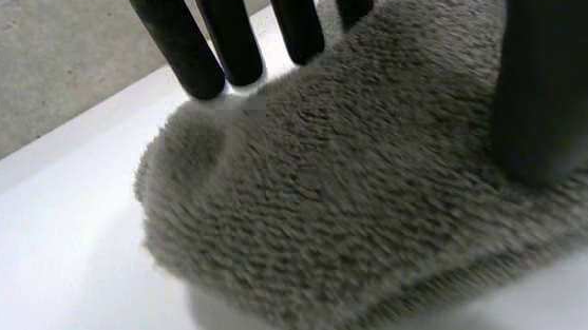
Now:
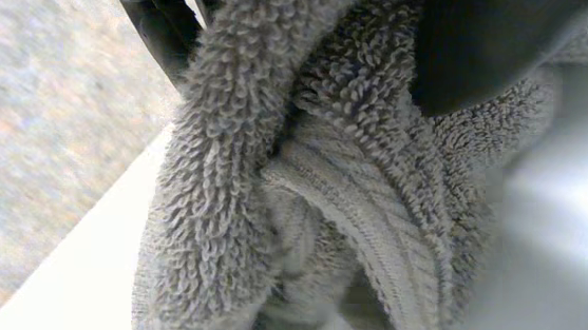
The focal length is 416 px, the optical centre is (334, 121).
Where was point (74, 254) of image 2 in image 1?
out of view
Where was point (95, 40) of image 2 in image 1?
[3, 6]
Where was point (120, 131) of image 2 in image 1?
[6, 112]
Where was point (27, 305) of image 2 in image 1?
out of view
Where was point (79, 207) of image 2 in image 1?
out of view
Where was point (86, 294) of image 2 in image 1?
out of view
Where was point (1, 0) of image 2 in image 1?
out of view
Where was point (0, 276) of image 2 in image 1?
out of view
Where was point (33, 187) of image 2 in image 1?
out of view
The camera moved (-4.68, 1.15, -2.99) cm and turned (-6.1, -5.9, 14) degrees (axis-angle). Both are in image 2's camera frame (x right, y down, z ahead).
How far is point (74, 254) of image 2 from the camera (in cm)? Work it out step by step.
In image 1: out of view, so can't triangulate
Estimated depth ≈ 47.1 cm
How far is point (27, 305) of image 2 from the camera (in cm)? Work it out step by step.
In image 1: out of view, so can't triangulate
Estimated depth ≈ 45.5 cm
